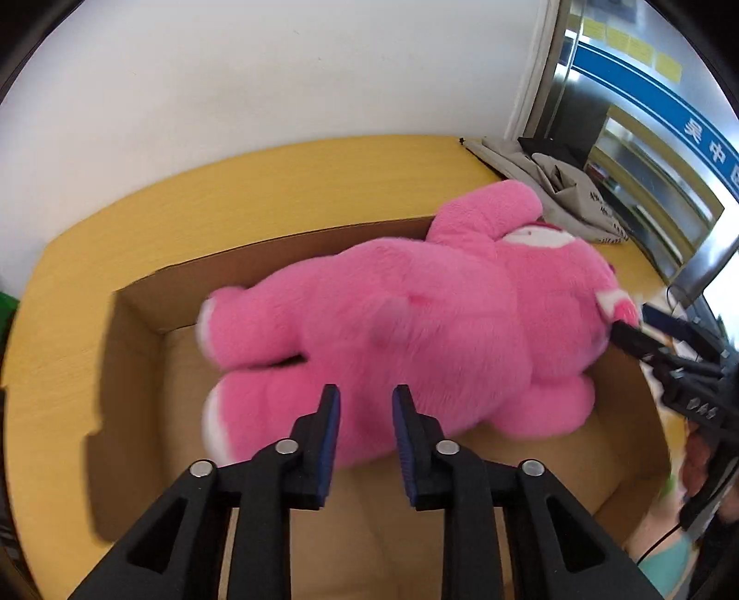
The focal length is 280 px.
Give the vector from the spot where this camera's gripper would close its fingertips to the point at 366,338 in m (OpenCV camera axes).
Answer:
(0.001, -0.024, 0.012)

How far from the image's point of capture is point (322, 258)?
21.0cm

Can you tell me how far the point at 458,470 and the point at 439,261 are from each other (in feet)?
0.438

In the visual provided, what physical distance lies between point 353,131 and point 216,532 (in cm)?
68.2

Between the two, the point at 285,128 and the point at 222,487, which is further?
the point at 285,128

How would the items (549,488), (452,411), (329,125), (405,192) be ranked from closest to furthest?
(549,488)
(452,411)
(405,192)
(329,125)

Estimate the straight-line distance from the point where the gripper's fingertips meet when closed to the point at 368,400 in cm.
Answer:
1.8

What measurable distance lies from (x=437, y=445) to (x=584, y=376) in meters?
0.241

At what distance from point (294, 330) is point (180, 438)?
15.1 centimetres

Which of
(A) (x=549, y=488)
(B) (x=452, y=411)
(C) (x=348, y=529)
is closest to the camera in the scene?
(A) (x=549, y=488)

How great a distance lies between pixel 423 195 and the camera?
0.418m

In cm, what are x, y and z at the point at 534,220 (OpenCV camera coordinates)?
(16.2, -9.3, 22.4)

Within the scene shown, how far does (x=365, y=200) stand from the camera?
0.397 meters

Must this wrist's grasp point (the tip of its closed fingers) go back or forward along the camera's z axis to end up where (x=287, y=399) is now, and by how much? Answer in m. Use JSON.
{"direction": "forward", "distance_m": 0.038}

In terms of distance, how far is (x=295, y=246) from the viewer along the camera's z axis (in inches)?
8.44

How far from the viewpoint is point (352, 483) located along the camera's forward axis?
192 millimetres

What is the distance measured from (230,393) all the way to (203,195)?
1.303 ft

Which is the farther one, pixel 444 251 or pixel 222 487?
pixel 444 251

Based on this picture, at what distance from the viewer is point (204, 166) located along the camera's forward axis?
46.6cm

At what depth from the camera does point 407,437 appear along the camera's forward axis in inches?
3.28

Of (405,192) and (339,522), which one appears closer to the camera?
(339,522)

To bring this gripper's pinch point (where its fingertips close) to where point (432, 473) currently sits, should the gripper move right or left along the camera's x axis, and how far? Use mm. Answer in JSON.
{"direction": "right", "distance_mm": 19}

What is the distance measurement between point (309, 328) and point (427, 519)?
174mm

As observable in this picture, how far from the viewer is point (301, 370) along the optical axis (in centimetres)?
17.5

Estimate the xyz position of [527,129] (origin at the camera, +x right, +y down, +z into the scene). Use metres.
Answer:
(0.499, -0.579, 0.619)

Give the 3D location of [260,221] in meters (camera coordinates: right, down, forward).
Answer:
(-0.145, -0.134, 0.360)

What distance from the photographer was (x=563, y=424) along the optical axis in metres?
0.196
